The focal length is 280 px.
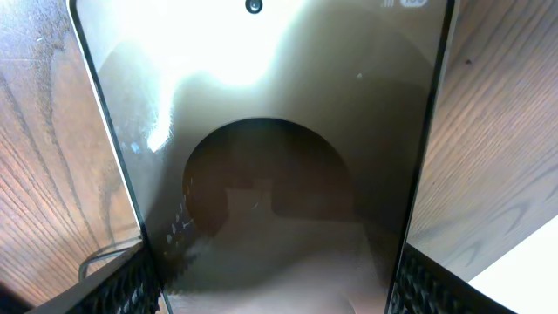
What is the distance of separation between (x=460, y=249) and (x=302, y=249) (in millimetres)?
477

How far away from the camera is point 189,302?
0.311 feet

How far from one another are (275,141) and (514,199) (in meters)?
0.422

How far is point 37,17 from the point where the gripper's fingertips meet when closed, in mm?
162

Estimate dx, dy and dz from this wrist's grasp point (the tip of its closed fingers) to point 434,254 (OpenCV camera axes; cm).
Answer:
(24.5, 12.0, 35.2)

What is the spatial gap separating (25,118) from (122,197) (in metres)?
0.089

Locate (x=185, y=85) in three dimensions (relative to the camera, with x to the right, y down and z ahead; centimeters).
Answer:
(-2.3, -1.7, 6.8)

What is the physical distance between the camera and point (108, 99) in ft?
0.228

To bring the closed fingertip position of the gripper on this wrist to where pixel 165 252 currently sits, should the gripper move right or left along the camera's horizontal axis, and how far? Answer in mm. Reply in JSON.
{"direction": "left", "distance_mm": 35}

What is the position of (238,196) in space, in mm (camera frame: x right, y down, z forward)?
(-12, 11, 80)

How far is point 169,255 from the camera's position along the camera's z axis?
0.087 m

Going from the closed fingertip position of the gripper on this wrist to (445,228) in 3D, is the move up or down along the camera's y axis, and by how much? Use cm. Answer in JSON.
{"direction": "down", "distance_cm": 6.5}

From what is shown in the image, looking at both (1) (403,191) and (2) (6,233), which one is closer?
(1) (403,191)

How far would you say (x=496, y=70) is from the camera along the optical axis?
209 millimetres

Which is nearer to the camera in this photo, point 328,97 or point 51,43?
point 328,97

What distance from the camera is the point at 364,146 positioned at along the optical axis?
75 millimetres

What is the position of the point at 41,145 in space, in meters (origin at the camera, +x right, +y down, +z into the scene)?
(-0.161, -0.008, 0.188)

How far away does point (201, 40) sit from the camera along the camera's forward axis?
6.4cm

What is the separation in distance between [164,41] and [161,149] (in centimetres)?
2.7

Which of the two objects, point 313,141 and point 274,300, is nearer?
point 313,141

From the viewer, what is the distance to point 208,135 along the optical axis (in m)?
0.073

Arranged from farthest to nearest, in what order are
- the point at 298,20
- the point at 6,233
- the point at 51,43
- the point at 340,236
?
the point at 6,233, the point at 51,43, the point at 340,236, the point at 298,20

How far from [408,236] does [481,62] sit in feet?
0.831

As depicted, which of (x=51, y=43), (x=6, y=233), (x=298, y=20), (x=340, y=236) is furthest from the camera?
(x=6, y=233)

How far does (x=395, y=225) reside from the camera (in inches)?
3.29

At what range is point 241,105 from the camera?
70mm

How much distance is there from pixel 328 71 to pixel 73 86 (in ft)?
0.545
